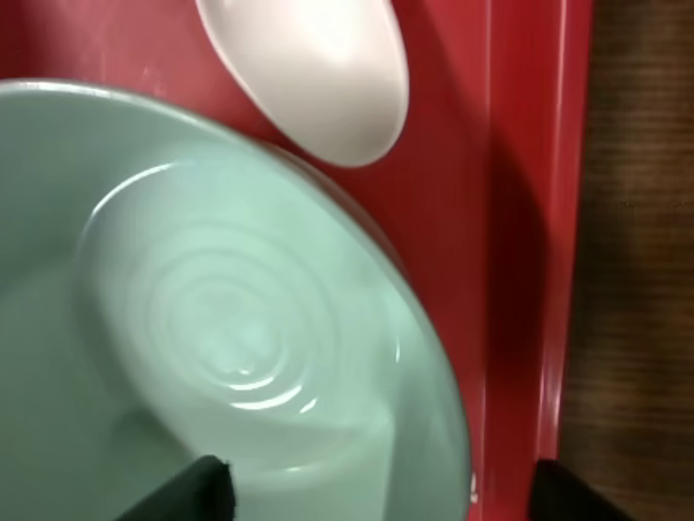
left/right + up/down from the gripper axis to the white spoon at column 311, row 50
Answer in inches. It's 0.5 inches to the left and 2.8 inches up in the gripper's frame.
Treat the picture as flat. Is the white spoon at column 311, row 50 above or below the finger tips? The white spoon at column 311, row 50 appears above the finger tips in the picture.
